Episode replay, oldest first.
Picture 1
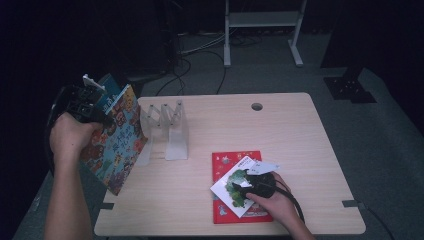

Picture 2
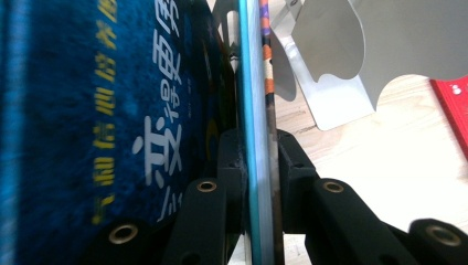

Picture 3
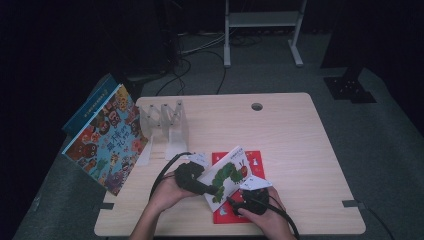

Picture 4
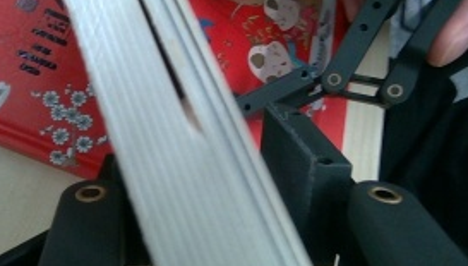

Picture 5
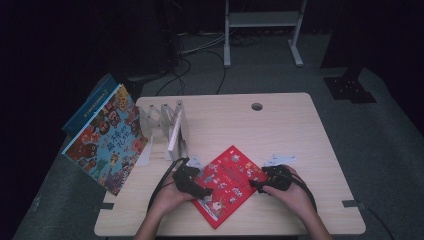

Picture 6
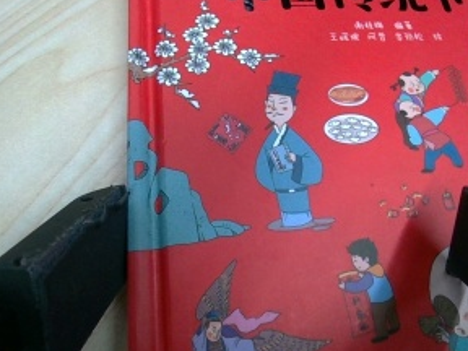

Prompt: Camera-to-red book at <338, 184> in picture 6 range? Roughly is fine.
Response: 9 cm or so.

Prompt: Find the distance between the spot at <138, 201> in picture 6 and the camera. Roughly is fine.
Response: I'd estimate 9 cm.

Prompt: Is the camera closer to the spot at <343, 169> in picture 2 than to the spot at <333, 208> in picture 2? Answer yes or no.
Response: no

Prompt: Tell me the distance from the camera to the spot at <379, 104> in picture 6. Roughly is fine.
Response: It's about 10 cm away.

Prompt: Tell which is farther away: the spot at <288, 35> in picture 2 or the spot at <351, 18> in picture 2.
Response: The spot at <288, 35> in picture 2, I'd say.

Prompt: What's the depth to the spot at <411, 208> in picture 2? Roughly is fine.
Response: Estimated at 32 cm.

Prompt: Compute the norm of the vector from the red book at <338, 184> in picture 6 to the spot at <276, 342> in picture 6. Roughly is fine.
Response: Best guess: 4 cm.

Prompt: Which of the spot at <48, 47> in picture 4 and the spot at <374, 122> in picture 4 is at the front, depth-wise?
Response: The spot at <48, 47> in picture 4 sits closer.

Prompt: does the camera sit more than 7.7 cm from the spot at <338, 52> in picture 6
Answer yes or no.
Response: yes

